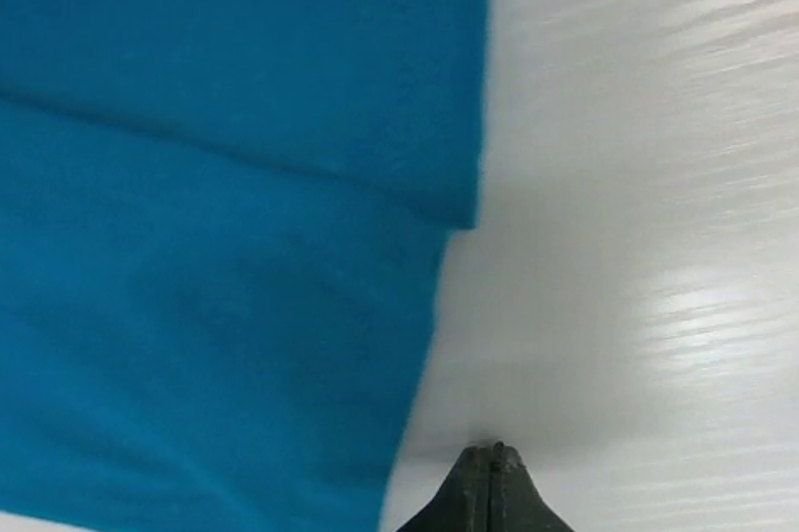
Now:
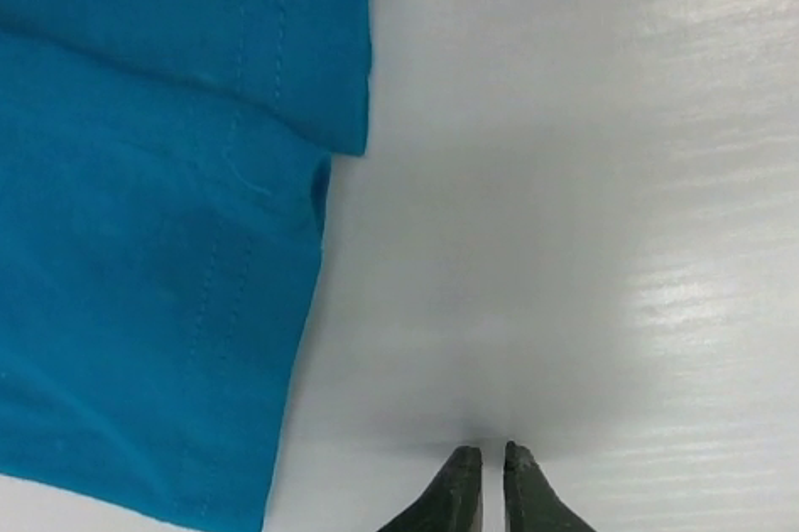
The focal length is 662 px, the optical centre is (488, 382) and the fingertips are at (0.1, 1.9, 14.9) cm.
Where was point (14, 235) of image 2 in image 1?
[145, 317]
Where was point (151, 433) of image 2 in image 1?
[264, 493]
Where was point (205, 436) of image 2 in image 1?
[315, 495]
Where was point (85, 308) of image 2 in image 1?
[207, 379]
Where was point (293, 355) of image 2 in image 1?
[404, 416]
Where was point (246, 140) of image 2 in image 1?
[370, 222]
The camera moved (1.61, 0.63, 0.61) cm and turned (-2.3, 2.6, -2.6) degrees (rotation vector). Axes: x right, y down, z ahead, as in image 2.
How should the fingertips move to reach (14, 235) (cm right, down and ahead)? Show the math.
Same point in image 1: (145, 317)
Lens distortion: small
With the camera's turn undone = (145, 317) rotated by (2.3, -2.6, 2.6) degrees = (108, 271)
Shift in x = 108 − 14 = 94 px
Pixels from centre = 108 − 488 = -380 px
Depth = (focal length × move right − pixels from centre × move ahead) ÷ shift = (662 × 1.61 − (-380) × 0.61) ÷ 94 = (1065.82 − (-231.8)) ÷ 94 = 1297.62 ÷ 94 = 13.8 cm
Right of the camera = (x − centre x) × depth ÷ focal length = (14 − 488) × 13.8 ÷ 662 = -9.9 cm
Down from the camera = (y − centre y) × depth ÷ focal length = (235 − 382) × 13.8 ÷ 662 = -3.1 cm
Offset = (right, down, depth) − fingertips = (-9.9, -3.1, 13.8) − (0.1, 1.9, 14.9) = (-10.0, -5.0, -1.1) cm
Between the fingers? no
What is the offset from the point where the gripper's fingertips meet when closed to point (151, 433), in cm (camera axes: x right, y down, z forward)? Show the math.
Same point in image 1: (264, 493)
Lens distortion: small
With the camera's turn undone = (264, 493) rotated by (2.3, -2.6, 2.6) degrees = (227, 456)
Shift in x = 227 − 151 = 76 px
Pixels from centre = 227 − 488 = -261 px
Depth = (focal length × move right − pixels from centre × move ahead) ÷ shift = (662 × 1.61 − (-261) × 0.61) ÷ 76 = (1065.82 − (-159.21)) ÷ 76 = 1225.03 ÷ 76 = 16.1 cm
Right of the camera = (x − centre x) × depth ÷ focal length = (151 − 488) × 16.1 ÷ 662 = -8.2 cm
Down from the camera = (y − centre y) × depth ÷ focal length = (433 − 382) × 16.1 ÷ 662 = 1.2 cm
Offset = (right, down, depth) − fingertips = (-8.2, 1.2, 16.1) − (0.1, 1.9, 14.9) = (-8.3, -0.7, 1.2) cm
Between the fingers? no
